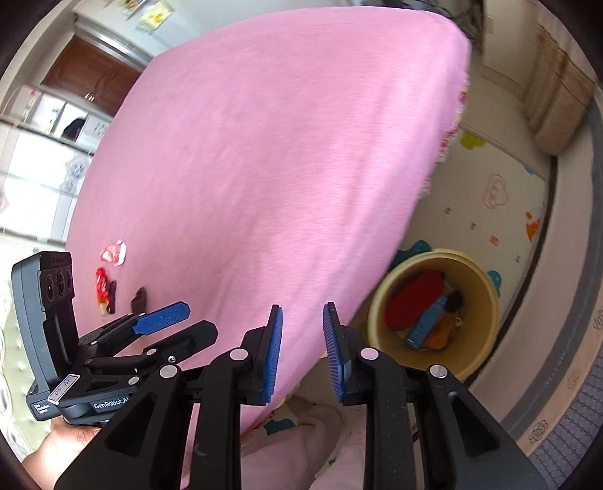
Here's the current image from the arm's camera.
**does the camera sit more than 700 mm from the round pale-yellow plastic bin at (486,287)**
no

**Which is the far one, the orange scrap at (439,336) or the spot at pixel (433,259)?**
the orange scrap at (439,336)

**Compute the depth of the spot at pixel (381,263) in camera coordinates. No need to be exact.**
384 mm

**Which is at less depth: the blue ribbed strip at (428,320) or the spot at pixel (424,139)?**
the spot at pixel (424,139)

